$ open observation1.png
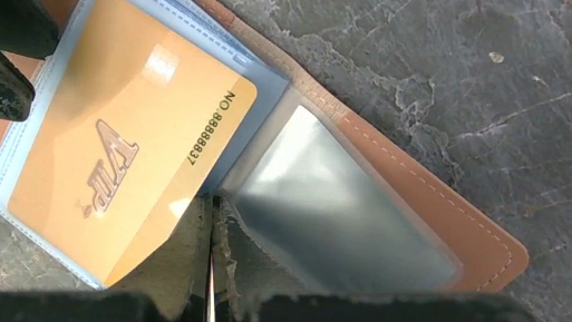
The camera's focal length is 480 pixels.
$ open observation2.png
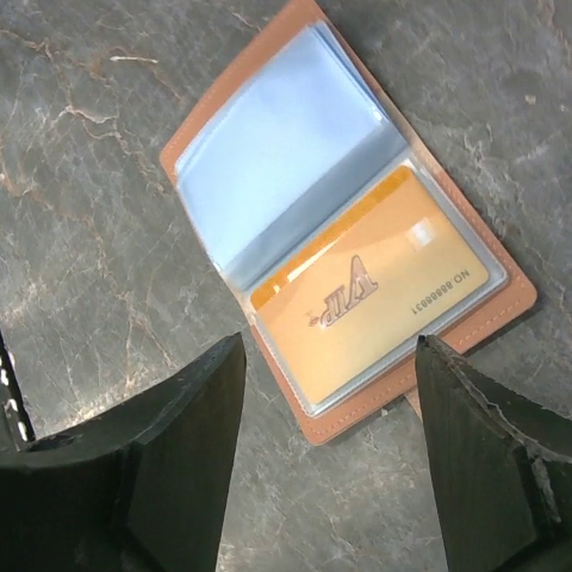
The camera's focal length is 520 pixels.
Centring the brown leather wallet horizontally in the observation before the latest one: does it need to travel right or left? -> Left
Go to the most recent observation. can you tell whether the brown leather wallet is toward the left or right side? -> Right
